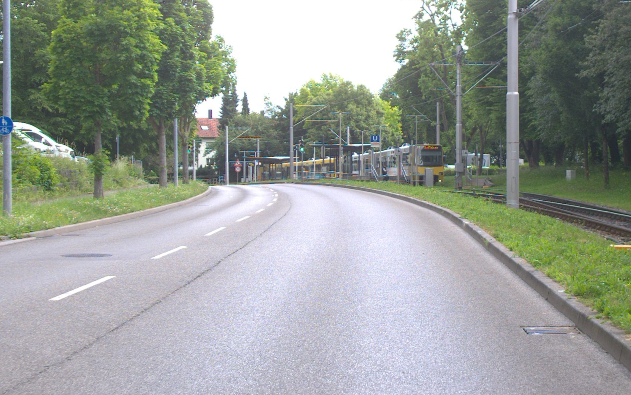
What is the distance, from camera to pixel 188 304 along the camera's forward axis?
13.5 m

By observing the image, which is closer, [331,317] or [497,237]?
[331,317]

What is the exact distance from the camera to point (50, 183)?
4544 cm

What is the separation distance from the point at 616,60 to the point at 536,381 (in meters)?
43.4

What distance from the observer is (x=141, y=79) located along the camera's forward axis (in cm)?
3575

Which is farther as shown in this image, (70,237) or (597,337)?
(70,237)

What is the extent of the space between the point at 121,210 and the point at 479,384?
86.7ft

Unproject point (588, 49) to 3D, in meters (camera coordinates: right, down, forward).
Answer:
(12.49, -6.71, 57.86)

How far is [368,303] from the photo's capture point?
13679 millimetres

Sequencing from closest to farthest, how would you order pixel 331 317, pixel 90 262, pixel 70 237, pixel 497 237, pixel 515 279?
1. pixel 331 317
2. pixel 515 279
3. pixel 90 262
4. pixel 497 237
5. pixel 70 237

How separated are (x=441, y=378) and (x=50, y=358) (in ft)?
10.0

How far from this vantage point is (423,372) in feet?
30.3

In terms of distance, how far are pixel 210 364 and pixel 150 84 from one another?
27.9 metres

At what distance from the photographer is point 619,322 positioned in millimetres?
10870

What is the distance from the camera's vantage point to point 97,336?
11.1 metres

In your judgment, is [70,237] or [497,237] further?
[70,237]

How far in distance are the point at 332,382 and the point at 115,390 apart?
149 cm

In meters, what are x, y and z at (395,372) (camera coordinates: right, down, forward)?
(0.58, 1.26, 9.21)

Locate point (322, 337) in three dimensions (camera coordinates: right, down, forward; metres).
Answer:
(0.06, 1.19, 10.88)

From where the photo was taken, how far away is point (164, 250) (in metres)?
22.0

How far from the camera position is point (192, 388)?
854 cm

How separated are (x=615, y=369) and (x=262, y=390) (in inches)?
110

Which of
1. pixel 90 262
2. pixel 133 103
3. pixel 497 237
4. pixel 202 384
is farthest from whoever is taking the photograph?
pixel 133 103
